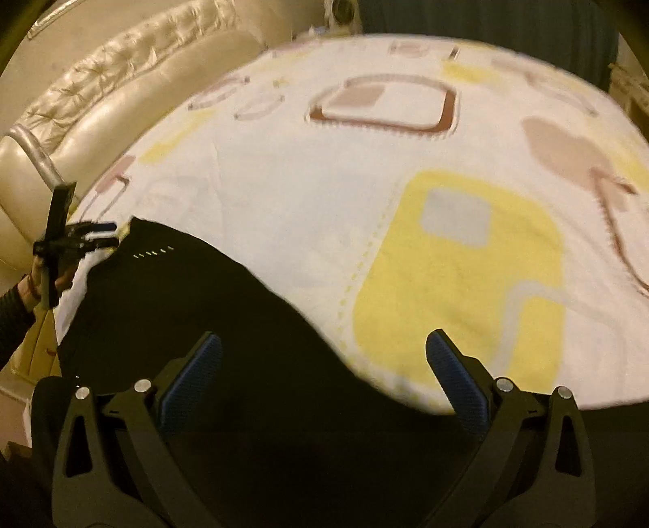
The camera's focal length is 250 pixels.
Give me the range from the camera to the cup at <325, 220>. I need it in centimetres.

Not in this picture

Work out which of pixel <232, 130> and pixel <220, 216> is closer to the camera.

pixel <220, 216>

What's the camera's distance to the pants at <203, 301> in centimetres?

19.2

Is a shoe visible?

No

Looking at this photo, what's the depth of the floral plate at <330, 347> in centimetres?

No floral plate visible

